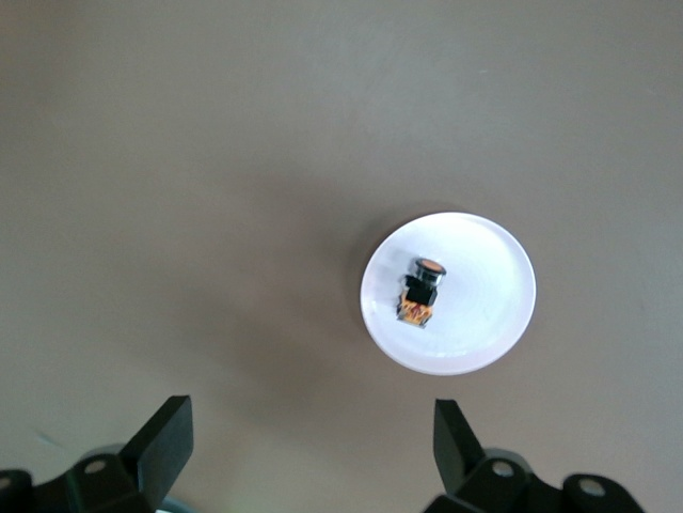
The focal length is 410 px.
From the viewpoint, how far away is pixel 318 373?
0.50 metres

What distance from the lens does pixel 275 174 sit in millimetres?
435

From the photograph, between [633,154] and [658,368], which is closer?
[633,154]

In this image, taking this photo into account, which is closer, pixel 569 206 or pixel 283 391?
pixel 569 206

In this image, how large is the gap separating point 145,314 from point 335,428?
27.0 centimetres

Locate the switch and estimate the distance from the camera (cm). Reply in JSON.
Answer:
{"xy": [418, 291], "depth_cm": 42.3}

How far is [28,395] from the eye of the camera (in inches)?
20.97

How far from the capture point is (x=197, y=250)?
0.46 meters

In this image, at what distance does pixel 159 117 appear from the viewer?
427mm

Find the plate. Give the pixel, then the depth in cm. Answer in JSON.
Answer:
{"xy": [486, 321], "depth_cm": 46.0}

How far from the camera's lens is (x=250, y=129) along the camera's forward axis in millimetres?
424

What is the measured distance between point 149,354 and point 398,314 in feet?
1.01

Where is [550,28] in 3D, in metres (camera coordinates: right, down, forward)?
(0.192, -0.214, 0.382)

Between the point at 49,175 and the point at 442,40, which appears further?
the point at 49,175

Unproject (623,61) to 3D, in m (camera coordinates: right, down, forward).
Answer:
(0.263, -0.185, 0.385)

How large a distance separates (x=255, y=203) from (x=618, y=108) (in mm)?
375

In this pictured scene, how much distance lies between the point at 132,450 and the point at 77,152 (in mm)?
433

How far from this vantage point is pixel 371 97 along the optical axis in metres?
0.41

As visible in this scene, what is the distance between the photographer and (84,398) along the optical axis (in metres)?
0.53
